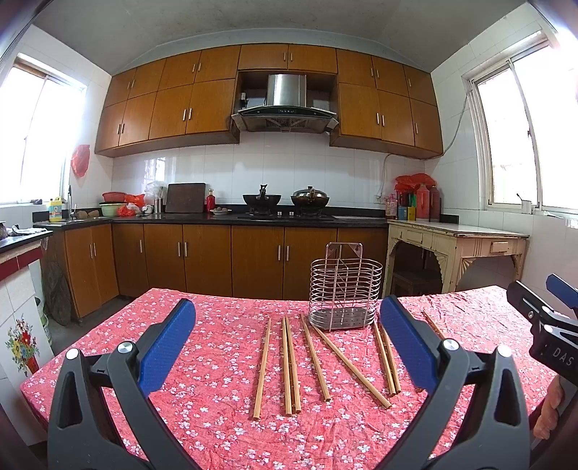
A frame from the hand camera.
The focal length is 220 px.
Operator: Depth of the cream side table near column 459, row 246 minus depth of the red floral tablecloth near column 217, row 416, in inches?
Robot: 22.4
Operator: Is pixel column 361, row 226 further away from the camera than pixel column 206, row 330?
Robot: yes
Operator: how far is the red floral tablecloth near column 217, row 416 from pixel column 361, row 226 in real life
Report lengths in inches.
Robot: 58.4
